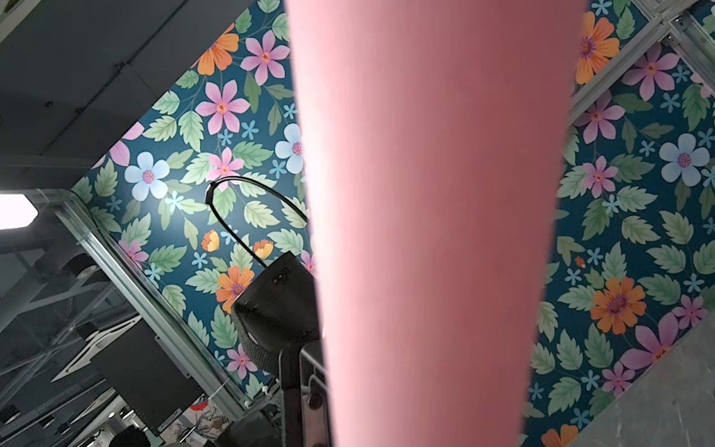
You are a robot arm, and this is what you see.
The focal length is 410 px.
* **pixel (x=315, y=15) or pixel (x=612, y=3) in front:** pixel (x=315, y=15)
* **pixel (x=648, y=353) distance from lens:** 28.3 in
* **true distance pixel (x=648, y=353) to pixel (x=249, y=124):** 33.5 in
* **pixel (x=359, y=87) distance from viewpoint:** 2.3 in
